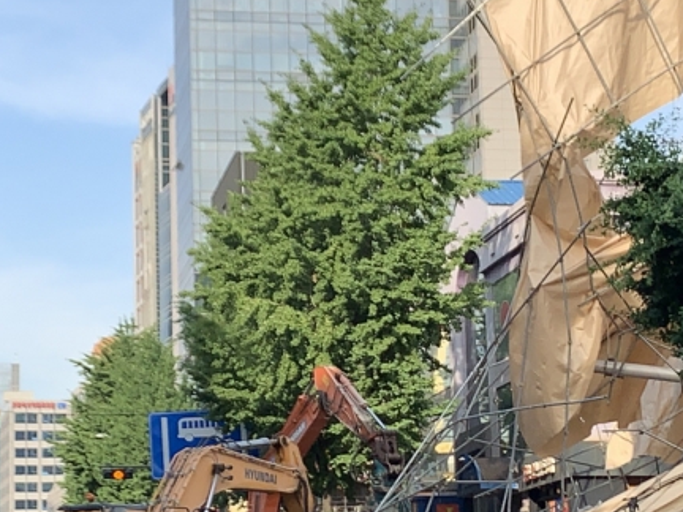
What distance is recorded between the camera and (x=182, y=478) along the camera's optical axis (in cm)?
1812

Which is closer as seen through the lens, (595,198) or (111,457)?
(595,198)

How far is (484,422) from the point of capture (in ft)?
108

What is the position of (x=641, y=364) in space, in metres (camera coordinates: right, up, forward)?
(4.85, -1.75, 23.33)

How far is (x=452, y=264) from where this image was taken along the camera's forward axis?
27.8m

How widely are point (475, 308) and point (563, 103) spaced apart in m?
7.57

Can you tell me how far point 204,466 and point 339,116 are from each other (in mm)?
11863

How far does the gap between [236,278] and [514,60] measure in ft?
31.6

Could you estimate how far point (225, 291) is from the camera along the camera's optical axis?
29074 mm

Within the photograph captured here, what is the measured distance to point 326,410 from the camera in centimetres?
2282

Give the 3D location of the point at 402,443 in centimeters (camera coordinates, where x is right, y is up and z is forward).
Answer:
(115, -354, 2719)

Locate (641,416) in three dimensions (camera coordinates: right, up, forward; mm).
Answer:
(5176, -2773, 24915)

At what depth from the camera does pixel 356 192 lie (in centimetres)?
2772

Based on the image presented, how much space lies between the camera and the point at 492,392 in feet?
108

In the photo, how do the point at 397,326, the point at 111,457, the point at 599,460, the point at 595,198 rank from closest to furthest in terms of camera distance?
the point at 595,198, the point at 397,326, the point at 599,460, the point at 111,457

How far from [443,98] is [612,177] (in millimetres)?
15005

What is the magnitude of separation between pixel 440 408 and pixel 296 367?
9.67 ft

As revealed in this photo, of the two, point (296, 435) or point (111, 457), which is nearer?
point (296, 435)

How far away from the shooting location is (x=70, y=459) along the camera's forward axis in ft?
194

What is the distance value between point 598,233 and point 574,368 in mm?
2312

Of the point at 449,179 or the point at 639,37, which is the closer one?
the point at 639,37

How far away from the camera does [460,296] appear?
1096 inches

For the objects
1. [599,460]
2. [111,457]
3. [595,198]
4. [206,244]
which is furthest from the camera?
[111,457]
